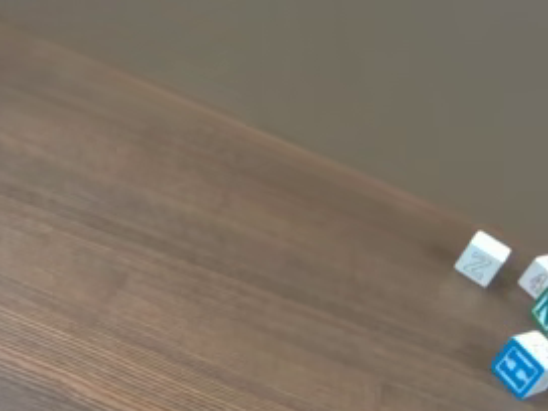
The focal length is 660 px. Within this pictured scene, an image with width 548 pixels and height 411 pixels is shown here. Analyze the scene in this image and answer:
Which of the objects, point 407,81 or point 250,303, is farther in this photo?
point 407,81

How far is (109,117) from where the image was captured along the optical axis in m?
0.55

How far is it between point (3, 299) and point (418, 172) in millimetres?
418

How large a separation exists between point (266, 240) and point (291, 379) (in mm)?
135

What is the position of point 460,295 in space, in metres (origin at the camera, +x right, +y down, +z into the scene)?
(0.146, 0.071, 0.517)

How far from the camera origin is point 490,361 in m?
0.46

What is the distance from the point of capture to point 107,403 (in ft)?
1.00

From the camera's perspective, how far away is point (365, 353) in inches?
16.18

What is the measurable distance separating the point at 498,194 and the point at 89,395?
1.503ft

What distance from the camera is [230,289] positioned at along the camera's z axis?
41.7cm

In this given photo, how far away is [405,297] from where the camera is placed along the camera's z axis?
485 mm

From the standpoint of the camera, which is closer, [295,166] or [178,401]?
[178,401]

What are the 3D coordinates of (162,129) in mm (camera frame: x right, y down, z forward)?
(-97, -65, 567)

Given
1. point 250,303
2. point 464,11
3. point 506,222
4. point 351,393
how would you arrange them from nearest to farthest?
1. point 351,393
2. point 250,303
3. point 464,11
4. point 506,222

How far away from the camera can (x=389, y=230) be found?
567mm

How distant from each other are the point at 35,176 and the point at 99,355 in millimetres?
165

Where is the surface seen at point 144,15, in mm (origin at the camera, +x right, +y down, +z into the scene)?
(-121, -175, 608)

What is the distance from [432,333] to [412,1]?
285 millimetres

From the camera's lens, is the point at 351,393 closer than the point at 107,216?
Yes

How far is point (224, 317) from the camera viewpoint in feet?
1.28

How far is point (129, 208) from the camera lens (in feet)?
1.48

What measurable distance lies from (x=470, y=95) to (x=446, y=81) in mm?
26

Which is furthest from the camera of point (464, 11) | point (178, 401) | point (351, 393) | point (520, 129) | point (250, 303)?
point (520, 129)
